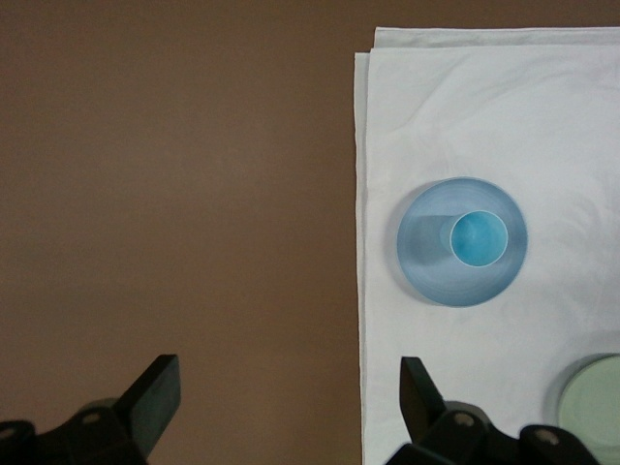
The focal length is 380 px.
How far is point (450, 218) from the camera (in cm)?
56.6
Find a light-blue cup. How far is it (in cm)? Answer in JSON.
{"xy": [475, 236], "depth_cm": 53.0}
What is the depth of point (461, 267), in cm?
57.8
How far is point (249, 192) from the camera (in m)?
0.591
